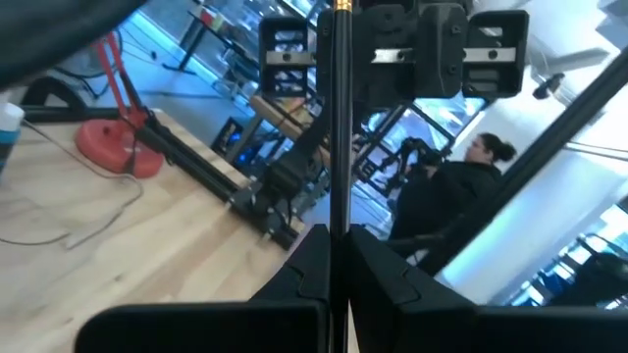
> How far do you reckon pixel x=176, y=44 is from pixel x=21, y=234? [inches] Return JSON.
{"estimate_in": 187.4}
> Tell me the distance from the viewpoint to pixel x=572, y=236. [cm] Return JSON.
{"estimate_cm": 375.1}
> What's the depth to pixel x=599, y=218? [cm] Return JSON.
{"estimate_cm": 373.9}
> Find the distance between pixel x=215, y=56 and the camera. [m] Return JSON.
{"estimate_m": 4.346}
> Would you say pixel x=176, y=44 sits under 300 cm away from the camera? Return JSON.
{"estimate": false}
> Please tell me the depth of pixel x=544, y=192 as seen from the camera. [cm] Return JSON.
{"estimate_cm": 383.4}
